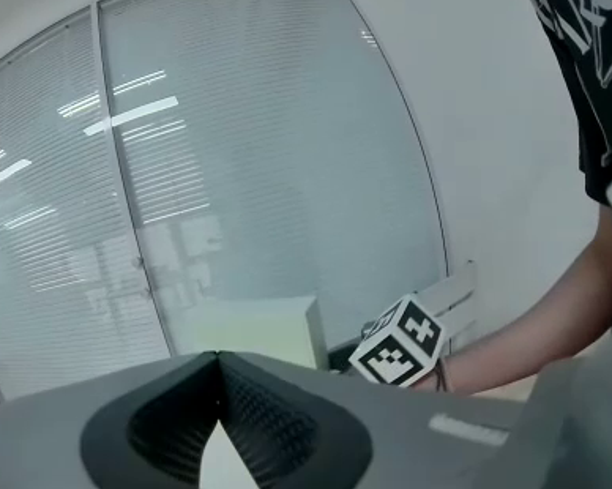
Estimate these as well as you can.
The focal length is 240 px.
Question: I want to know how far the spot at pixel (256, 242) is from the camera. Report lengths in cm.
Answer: 76.4 centimetres

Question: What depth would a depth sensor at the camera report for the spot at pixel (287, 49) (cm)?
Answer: 75.9 centimetres

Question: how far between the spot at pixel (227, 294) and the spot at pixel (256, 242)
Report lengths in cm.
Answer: 19.9 centimetres

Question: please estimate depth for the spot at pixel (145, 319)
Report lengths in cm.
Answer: 66.8 centimetres

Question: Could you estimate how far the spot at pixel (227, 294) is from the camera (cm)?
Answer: 75.0 centimetres

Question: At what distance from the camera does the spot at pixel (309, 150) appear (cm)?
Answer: 79.3 centimetres

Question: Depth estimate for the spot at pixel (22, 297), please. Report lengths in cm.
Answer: 50.2 centimetres

